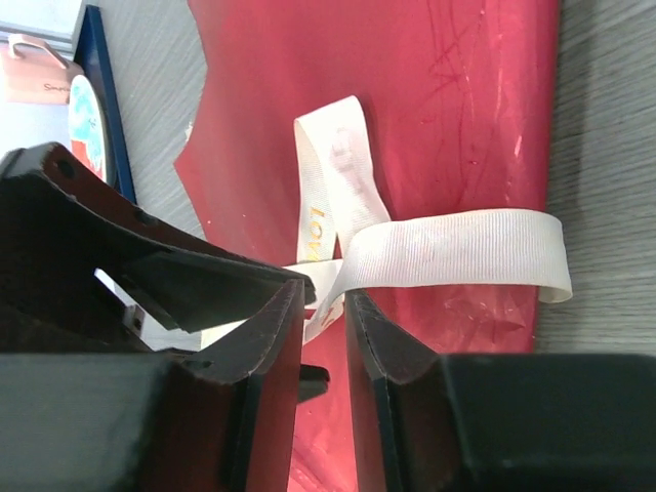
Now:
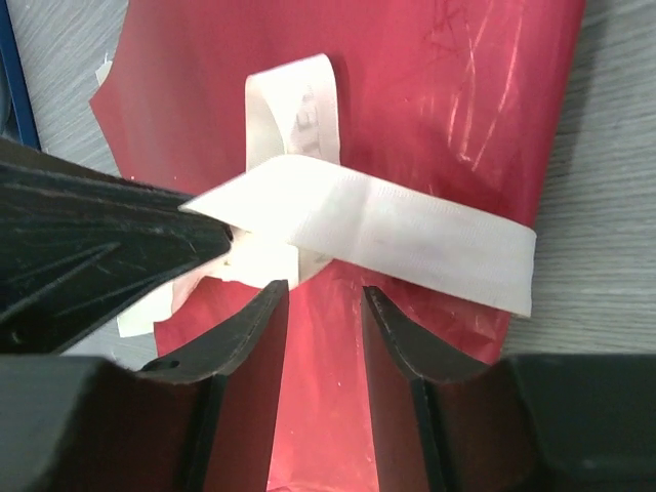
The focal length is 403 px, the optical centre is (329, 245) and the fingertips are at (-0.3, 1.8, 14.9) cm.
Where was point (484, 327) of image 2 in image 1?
[513, 315]
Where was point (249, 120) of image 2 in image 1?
[299, 155]
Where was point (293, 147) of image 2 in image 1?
[330, 169]
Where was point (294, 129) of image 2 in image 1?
[331, 156]
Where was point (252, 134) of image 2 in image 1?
[302, 167]
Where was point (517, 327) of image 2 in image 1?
[555, 320]
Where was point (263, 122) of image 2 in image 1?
[308, 154]
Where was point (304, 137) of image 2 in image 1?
[340, 161]
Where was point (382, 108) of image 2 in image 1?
[403, 131]
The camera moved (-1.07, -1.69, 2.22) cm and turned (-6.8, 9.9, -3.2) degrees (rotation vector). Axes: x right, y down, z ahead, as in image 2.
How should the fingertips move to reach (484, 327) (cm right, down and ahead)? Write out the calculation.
In image 1: (513, 315)
Lens distortion: small
Without the rotation = (513, 315) rotated by (6.8, -9.9, 3.2) degrees = (430, 271)
Parallax in y = 271 - 327 = -56 px
Pixels from centre = 271 - 245 = 26 px
Depth = (focal length × move down - pixels from centre × move ahead) / parallax = (403 × (-1.69) - 26 × 2.22) / (-56) = (-681.07 - 57.72) / (-56) = -738.79 / (-56) = 13.2 cm
Right of the camera = (x - centre x) × depth / focal length = (484 - 329) × 13.2 / 403 = 5.1 cm
Down from the camera = (y - centre y) × depth / focal length = (327 - 245) × 13.2 / 403 = 2.7 cm
Offset = (right, down, depth) - fingertips = (5.1, 2.7, 13.2) - (-0.3, 1.8, 14.9) = (5.4, 0.9, -1.7) cm
Between the fingers? no
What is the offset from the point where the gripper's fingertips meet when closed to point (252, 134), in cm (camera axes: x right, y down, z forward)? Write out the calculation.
In image 1: (302, 167)
Lens distortion: small
Without the rotation = (302, 167) rotated by (6.8, -9.9, 3.2) degrees = (235, 110)
Parallax in y = 110 - 134 = -24 px
Pixels from centre = 110 - 245 = -135 px
Depth = (focal length × move down - pixels from centre × move ahead) / parallax = (403 × (-1.69) - (-135) × 2.22) / (-24) = (-681.07 - (-299.7)) / (-24) = -381.37 / (-24) = 15.9 cm
Right of the camera = (x - centre x) × depth / focal length = (252 - 329) × 15.9 / 403 = -3.0 cm
Down from the camera = (y - centre y) × depth / focal length = (134 - 245) × 15.9 / 403 = -4.4 cm
Offset = (right, down, depth) - fingertips = (-3.0, -4.4, 15.9) - (-0.3, 1.8, 14.9) = (-2.7, -6.2, 1.0) cm
Between the fingers? no
